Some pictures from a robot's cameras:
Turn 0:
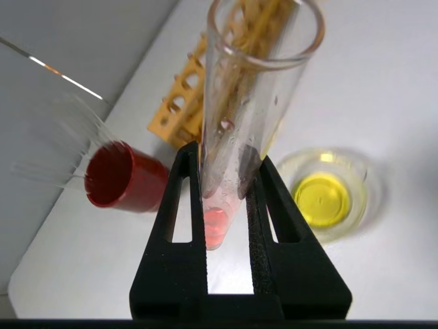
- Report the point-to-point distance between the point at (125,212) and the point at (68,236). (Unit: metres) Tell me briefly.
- About 0.127 meters, straight-line.
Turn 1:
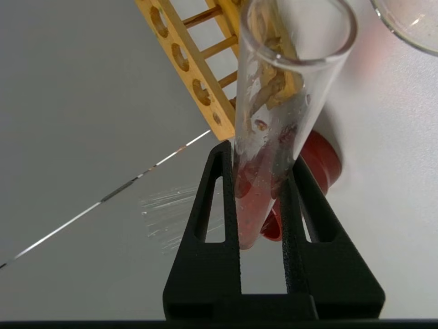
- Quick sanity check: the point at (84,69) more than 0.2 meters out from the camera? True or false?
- True.
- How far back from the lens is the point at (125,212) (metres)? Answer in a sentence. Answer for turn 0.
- Its depth is about 0.427 meters.
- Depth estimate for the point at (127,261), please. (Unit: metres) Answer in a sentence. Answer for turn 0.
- The point at (127,261) sits about 0.403 meters away.
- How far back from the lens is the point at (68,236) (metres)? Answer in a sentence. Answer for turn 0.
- The point at (68,236) sits about 0.468 meters away.
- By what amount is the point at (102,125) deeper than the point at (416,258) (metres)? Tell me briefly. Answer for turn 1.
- Roughly 0.126 meters.
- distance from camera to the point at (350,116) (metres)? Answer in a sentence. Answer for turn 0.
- It's about 0.329 meters away.
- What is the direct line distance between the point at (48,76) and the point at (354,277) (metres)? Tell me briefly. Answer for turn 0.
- Straight line: 0.455 meters.
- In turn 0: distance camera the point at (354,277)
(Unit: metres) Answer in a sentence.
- That's 0.289 meters.
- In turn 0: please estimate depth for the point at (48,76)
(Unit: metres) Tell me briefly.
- 0.403 meters.
